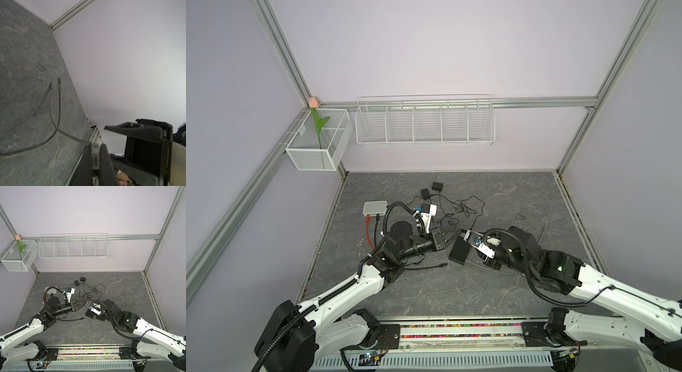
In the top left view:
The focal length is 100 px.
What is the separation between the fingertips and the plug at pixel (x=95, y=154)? 0.6 inches
